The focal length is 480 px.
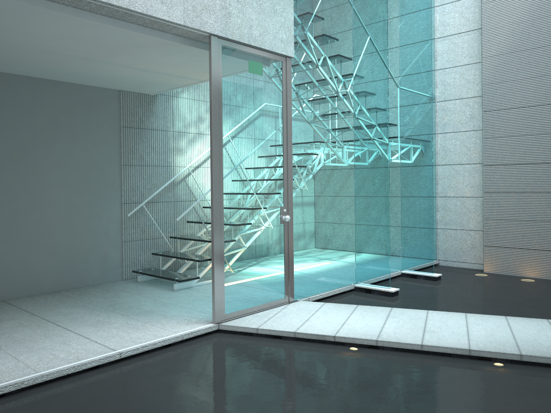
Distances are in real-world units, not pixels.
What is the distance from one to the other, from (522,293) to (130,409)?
3736 millimetres

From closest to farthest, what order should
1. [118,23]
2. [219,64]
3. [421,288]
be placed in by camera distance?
[118,23], [219,64], [421,288]

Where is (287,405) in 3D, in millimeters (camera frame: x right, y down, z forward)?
(57, 1014, 2246)

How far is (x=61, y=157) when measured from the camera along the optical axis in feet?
14.9

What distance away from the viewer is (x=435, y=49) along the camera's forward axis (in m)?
6.06

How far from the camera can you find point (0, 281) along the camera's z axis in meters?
4.17

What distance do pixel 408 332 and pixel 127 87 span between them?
3.58 m

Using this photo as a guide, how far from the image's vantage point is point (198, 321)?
3443 mm

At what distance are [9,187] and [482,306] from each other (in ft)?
13.8

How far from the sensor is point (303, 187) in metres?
4.11

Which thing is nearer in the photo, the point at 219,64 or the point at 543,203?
the point at 219,64

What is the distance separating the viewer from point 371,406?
2223mm

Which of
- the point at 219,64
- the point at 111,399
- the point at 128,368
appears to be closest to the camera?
the point at 111,399

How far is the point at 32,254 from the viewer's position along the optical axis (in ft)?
14.3

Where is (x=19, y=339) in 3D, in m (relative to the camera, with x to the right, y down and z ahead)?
(-1.66, 0.97, 3.10)

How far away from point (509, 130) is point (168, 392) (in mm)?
4618

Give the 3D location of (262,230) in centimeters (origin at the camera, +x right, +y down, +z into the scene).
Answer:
(-10, 32, 374)

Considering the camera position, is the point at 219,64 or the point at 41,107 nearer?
the point at 219,64

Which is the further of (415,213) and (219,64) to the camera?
(415,213)

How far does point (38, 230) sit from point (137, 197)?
107cm

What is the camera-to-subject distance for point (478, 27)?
5708 mm

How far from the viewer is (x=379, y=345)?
2.98 metres

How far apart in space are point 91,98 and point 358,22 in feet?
9.01
